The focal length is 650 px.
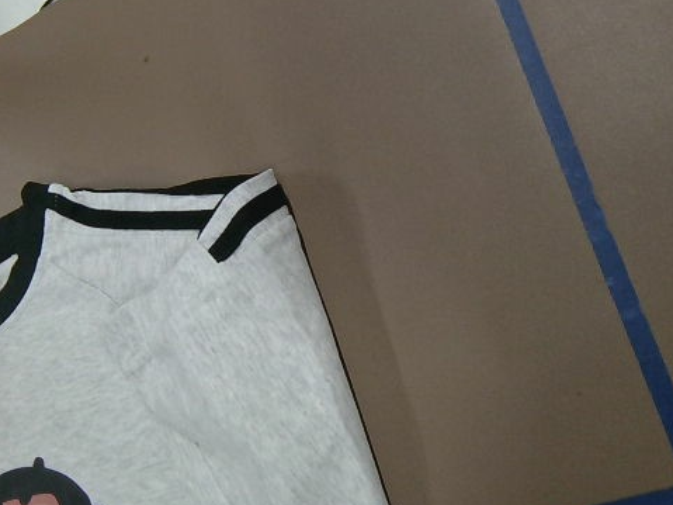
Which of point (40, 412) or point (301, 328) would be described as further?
point (40, 412)

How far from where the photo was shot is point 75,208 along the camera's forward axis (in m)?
0.419

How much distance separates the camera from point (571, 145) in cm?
30.3

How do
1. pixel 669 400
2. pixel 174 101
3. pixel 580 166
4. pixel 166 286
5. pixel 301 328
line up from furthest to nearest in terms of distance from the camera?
pixel 174 101, pixel 166 286, pixel 301 328, pixel 580 166, pixel 669 400

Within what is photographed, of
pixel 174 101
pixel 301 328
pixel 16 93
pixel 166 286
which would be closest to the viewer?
pixel 301 328

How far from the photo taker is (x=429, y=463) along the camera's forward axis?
12.31 inches

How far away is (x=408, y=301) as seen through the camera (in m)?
0.328

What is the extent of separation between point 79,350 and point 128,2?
227mm

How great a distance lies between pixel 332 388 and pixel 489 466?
82 millimetres

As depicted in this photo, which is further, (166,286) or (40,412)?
(40,412)

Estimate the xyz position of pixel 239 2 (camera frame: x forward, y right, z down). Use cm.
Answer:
(39.6, -5.8, -15.1)

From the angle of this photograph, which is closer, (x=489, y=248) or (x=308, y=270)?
(x=489, y=248)

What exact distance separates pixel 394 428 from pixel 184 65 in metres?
0.252

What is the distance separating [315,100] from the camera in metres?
0.365

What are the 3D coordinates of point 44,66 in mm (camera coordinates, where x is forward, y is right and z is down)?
(458, -201, -128)

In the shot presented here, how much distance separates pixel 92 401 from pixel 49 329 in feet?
0.189

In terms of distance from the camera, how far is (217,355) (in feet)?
1.095

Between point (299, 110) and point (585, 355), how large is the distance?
20.0 cm

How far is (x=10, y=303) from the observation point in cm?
44.0

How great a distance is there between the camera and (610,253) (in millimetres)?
289

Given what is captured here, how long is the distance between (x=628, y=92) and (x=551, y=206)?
0.063 meters

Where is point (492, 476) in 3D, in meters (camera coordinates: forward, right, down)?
(0.300, 0.073, 0.104)

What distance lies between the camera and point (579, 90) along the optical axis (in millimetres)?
304
